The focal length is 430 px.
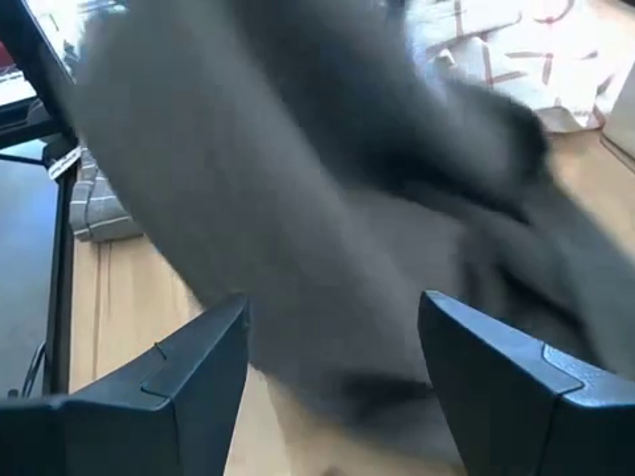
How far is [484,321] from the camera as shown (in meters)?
0.087

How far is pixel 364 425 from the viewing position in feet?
0.892

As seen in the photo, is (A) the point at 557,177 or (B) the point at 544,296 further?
(A) the point at 557,177

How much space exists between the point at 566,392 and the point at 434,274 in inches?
8.95

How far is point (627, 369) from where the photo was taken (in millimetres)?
269

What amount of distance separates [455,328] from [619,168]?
39.9cm

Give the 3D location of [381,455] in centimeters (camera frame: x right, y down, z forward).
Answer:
(3.9, 13.3, 26.2)

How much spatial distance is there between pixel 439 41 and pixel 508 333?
0.437m

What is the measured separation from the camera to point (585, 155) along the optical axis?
1.337ft

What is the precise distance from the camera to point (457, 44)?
1.459 ft

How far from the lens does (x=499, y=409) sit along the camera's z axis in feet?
0.240

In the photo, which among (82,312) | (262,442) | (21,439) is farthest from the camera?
(82,312)

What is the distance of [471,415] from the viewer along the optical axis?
82 millimetres

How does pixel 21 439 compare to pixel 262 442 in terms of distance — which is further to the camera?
pixel 262 442

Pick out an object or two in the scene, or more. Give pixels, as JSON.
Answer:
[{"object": "grey cloth", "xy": [326, 225]}]

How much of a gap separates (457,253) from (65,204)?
39.1cm

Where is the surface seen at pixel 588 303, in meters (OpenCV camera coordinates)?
(0.182, 0.044, 0.294)

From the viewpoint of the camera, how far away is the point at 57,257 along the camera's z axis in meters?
0.388
